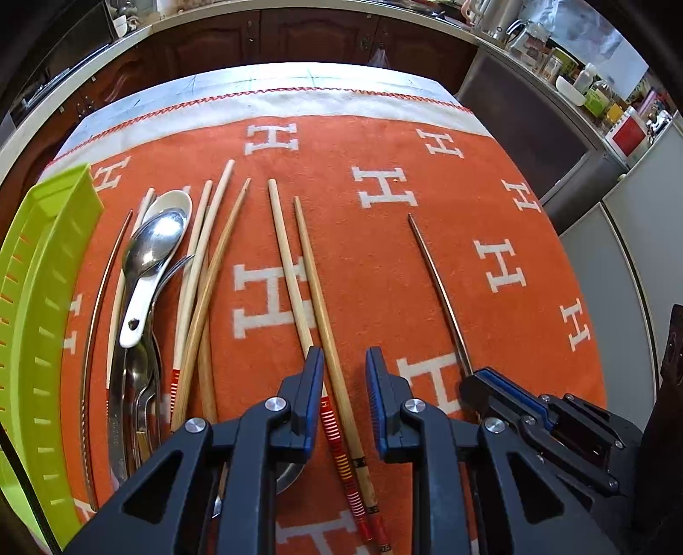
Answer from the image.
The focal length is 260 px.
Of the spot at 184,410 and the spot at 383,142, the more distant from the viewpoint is the spot at 383,142.
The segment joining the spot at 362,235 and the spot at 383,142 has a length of 116 mm.
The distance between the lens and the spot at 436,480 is 47 mm.
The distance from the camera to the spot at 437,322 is 155 mm.
